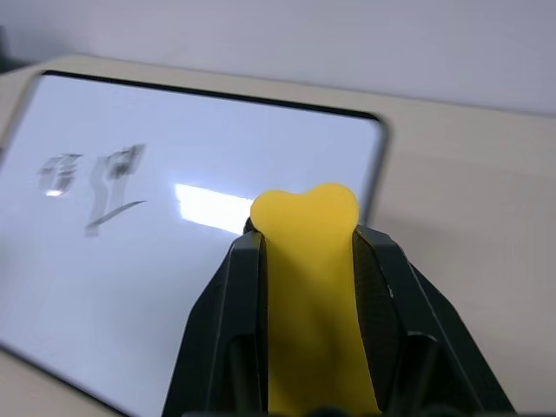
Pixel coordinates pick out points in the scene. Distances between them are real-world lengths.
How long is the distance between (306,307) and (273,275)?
0.012 metres

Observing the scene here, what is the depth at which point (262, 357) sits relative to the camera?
0.218ft

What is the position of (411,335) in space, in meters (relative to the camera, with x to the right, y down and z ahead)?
(0.025, 0.023, 0.062)

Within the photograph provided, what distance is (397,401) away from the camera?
0.068m

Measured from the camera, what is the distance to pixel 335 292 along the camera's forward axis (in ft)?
0.304

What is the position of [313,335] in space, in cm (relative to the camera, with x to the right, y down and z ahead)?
(1.1, 3.4, 9.2)

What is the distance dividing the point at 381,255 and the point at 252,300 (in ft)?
0.103

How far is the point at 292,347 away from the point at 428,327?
0.132 feet

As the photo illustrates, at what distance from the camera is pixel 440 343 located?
61mm

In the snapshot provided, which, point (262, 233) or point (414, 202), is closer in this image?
point (262, 233)

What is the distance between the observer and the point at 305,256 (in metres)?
0.094

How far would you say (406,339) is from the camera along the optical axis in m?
0.062

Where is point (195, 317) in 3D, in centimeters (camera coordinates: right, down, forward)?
(-1.5, 2.1, 6.7)

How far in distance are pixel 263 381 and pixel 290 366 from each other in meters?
0.024

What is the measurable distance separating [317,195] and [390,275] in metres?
0.036

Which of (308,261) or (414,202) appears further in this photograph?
(414,202)

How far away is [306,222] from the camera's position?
3.81 inches

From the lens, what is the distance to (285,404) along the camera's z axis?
88 mm

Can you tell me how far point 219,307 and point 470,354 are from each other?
0.154ft

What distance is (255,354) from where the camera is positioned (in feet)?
0.206
